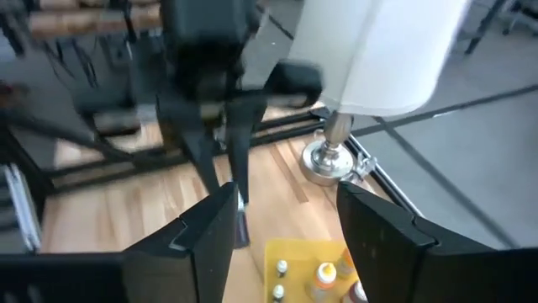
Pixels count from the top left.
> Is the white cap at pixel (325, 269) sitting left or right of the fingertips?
Confirmed: right.
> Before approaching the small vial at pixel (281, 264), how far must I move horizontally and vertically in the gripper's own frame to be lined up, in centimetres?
The gripper should go 1.4 centimetres to the right and 30.7 centimetres down.
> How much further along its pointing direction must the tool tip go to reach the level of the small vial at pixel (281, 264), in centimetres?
Roughly 28.5 centimetres ahead of the tips.
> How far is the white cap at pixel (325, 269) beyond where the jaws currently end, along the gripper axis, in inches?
9.1 inches.
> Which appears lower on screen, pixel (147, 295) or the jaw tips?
In the picture, pixel (147, 295) appears lower than the jaw tips.
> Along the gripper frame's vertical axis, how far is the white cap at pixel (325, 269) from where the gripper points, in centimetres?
The up/down move of the end effector in its own frame that lines it up with the white cap at pixel (325, 269) is 26.4 centimetres down.
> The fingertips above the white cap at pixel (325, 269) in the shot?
Yes.
